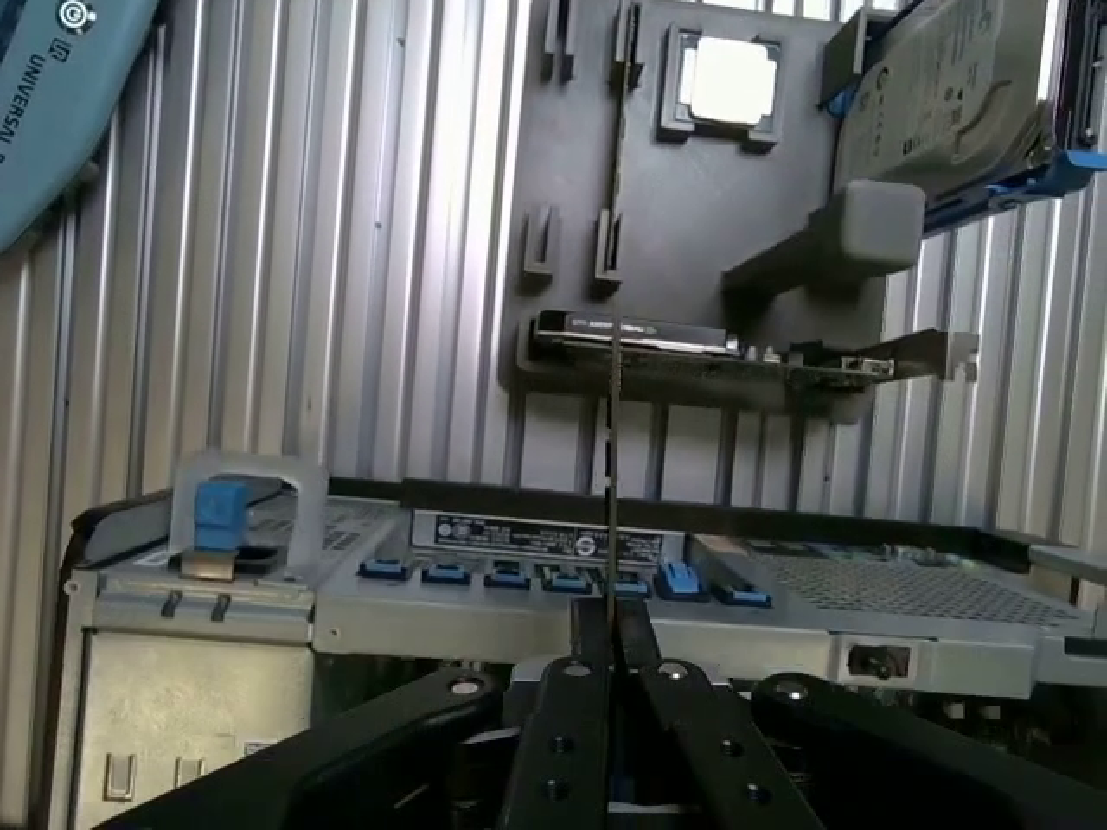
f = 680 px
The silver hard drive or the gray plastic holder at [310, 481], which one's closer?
gray plastic holder

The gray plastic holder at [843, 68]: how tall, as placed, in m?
0.049

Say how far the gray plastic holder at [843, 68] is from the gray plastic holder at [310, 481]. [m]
0.325

